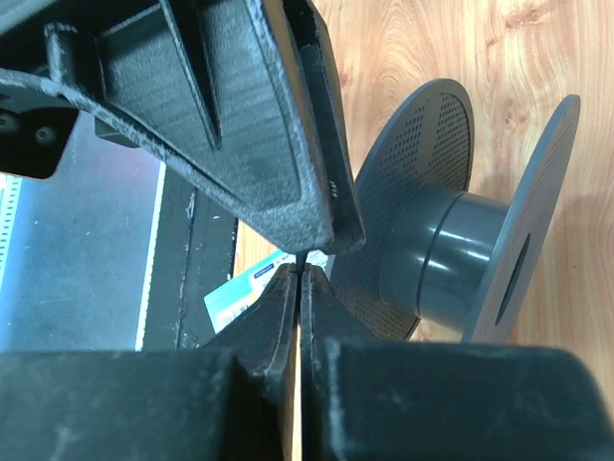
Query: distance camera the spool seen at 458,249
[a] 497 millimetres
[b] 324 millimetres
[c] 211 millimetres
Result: [c]
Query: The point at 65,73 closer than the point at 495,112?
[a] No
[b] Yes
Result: [b]
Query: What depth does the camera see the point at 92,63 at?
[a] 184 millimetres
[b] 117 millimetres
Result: [b]
